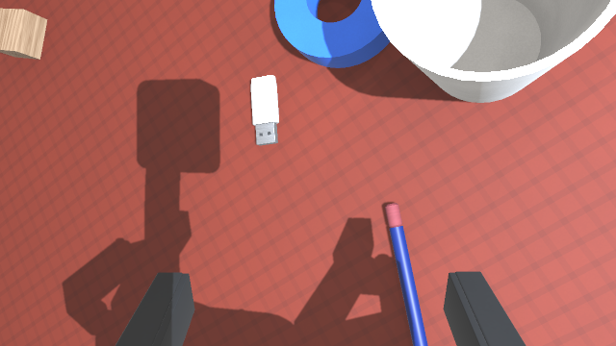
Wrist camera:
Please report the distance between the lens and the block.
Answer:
about 31.8 cm
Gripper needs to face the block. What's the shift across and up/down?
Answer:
left by 21.2 cm, then up by 4.4 cm
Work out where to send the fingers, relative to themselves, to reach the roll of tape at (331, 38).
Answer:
right by 0.7 cm, then up by 5.3 cm, then forward by 13.7 cm
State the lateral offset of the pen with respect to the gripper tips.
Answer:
right by 4.5 cm
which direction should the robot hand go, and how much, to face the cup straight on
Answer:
right by 8.6 cm, then up by 5.5 cm
